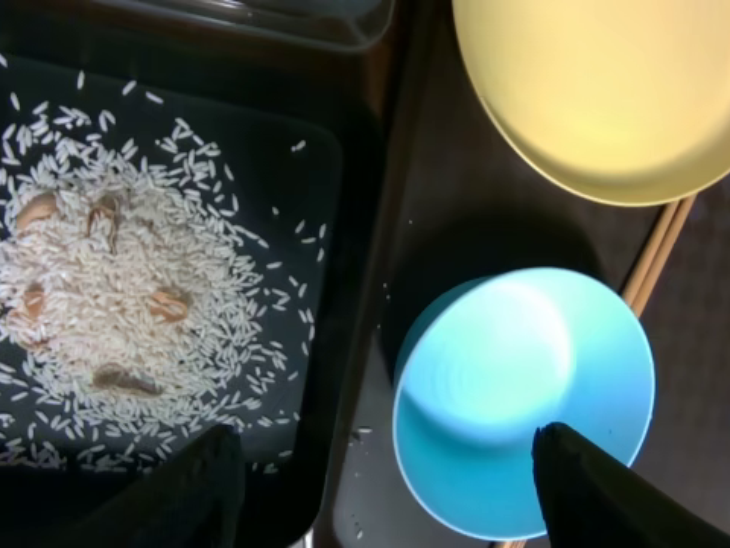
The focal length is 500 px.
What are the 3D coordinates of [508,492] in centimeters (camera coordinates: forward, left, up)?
(23.7, -7.0, -10.6)

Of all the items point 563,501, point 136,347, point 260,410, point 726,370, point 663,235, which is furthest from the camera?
point 726,370

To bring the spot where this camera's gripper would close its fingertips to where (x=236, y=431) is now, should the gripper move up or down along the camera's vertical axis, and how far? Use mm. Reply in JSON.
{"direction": "down", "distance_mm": 38}

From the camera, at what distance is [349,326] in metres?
0.224

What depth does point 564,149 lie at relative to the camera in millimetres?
235

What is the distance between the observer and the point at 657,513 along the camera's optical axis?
5.9 centimetres

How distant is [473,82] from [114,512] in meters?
0.203

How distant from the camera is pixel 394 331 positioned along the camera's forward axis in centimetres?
23.5

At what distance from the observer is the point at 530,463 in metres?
0.249

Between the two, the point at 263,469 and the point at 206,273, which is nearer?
the point at 206,273

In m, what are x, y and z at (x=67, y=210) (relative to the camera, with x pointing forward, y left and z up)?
(0.194, 0.115, 0.024)

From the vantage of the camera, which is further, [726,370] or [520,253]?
[726,370]

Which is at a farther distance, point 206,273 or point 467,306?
point 467,306

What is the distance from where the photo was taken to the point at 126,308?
0.659 ft

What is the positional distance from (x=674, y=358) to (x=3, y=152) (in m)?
0.335

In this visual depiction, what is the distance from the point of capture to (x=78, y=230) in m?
0.192

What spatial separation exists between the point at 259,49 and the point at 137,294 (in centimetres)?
11.1

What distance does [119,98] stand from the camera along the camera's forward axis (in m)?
0.198

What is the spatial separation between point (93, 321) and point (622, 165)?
25.1 centimetres

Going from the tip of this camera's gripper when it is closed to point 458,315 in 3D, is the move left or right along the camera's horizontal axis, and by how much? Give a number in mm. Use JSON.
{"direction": "right", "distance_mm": 42}

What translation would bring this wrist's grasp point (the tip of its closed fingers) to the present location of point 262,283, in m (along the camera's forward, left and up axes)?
(0.125, 0.048, 0.030)

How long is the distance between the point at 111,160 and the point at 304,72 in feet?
0.282

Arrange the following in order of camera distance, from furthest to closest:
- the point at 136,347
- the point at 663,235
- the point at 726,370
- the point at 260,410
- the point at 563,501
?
the point at 726,370
the point at 663,235
the point at 260,410
the point at 136,347
the point at 563,501

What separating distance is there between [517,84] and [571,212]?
0.068 metres

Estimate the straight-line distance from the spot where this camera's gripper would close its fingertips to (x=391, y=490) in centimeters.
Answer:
17.1

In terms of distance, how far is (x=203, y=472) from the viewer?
0.077 m

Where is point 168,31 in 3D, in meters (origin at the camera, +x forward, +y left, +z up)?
(0.195, 0.077, 0.095)
